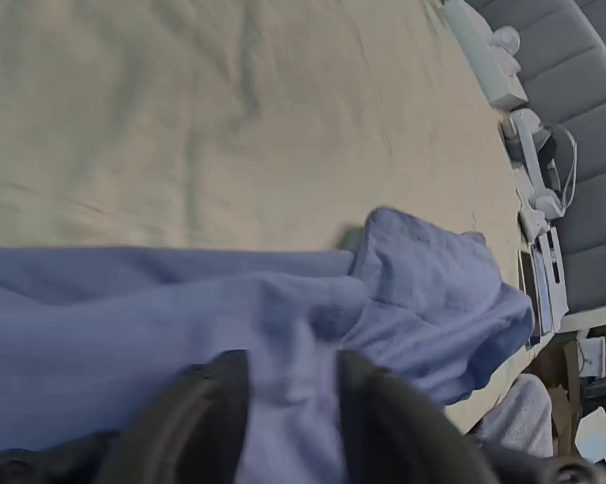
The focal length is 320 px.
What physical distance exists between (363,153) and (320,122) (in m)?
0.049

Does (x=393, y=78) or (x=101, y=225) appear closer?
(x=101, y=225)

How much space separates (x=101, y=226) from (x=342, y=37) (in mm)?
306

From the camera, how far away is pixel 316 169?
22.8cm

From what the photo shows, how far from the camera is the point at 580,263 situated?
0.599m

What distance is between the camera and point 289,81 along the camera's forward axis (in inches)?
9.19

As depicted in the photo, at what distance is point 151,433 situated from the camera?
6.1 centimetres

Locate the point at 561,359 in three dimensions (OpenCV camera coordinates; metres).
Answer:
(1.579, 0.764, 1.504)

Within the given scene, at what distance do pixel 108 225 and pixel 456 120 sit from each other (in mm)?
482

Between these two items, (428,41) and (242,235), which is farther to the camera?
(428,41)

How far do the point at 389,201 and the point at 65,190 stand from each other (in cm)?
24.0

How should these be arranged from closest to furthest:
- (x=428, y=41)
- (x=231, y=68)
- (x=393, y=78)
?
(x=231, y=68) → (x=393, y=78) → (x=428, y=41)

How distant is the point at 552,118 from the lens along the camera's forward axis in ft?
2.130

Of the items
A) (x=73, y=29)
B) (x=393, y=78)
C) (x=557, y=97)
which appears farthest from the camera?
(x=557, y=97)

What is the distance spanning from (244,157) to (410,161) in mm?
192

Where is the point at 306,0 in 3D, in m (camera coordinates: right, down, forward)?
(0.004, -0.258, 0.282)

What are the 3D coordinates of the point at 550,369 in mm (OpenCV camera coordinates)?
(1545, 841, 1552)

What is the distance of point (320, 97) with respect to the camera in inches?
9.90

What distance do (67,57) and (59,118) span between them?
0.137 ft

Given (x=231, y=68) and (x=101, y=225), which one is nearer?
(x=101, y=225)

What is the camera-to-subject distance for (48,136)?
0.403 feet

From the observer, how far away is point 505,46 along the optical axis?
1.898ft

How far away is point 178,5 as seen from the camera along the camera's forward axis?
0.600 feet
